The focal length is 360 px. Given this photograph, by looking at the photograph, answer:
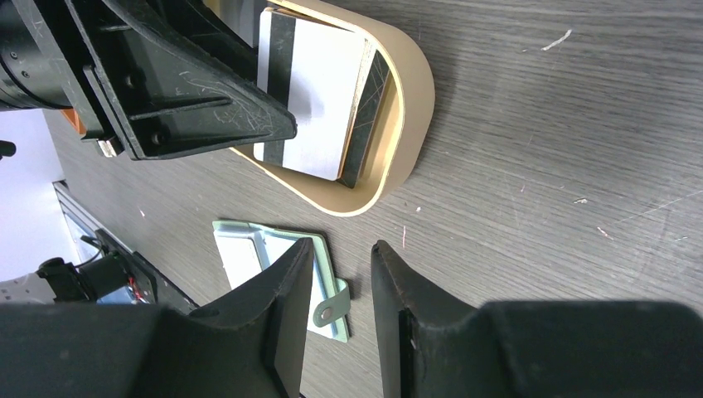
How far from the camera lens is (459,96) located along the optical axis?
18.4 centimetres

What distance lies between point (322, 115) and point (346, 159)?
3.0 centimetres

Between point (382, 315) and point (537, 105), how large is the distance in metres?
0.13

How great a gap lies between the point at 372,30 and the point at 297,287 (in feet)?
0.39

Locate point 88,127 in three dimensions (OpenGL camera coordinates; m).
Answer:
(-0.128, 0.038, -0.176)

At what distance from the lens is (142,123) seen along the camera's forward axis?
0.582ft

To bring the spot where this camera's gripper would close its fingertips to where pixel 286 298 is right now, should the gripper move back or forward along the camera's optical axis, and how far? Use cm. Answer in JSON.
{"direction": "back", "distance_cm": 6.6}

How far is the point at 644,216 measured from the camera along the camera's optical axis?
15.4 centimetres

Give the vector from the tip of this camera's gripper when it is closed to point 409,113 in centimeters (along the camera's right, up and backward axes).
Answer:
(3.2, 5.9, -1.5)

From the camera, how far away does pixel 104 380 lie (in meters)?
0.03

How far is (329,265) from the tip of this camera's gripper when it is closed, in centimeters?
14.0

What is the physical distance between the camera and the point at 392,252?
0.407ft

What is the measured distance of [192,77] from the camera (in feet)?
0.56

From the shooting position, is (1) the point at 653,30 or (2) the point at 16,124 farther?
(2) the point at 16,124

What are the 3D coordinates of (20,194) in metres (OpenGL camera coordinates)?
(-0.669, 0.018, -0.726)

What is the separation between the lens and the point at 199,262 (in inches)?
17.83

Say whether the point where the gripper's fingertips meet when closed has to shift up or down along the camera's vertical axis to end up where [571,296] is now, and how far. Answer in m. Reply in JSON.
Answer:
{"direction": "down", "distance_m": 0.030}

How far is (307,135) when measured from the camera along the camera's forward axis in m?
0.21

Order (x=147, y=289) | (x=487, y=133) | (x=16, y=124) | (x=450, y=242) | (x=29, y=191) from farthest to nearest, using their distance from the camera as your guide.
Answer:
1. (x=29, y=191)
2. (x=16, y=124)
3. (x=147, y=289)
4. (x=450, y=242)
5. (x=487, y=133)

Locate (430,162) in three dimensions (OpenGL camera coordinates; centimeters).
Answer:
(4.8, 2.3, -20.7)

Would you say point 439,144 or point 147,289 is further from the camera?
point 147,289

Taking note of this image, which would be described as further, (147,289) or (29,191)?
(29,191)

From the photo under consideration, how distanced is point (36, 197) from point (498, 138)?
932 millimetres

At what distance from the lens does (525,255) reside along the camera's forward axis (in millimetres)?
192

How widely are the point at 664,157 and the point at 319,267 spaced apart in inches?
8.73

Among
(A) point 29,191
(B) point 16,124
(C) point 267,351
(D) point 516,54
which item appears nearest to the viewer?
(C) point 267,351

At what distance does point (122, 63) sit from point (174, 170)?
0.26 meters
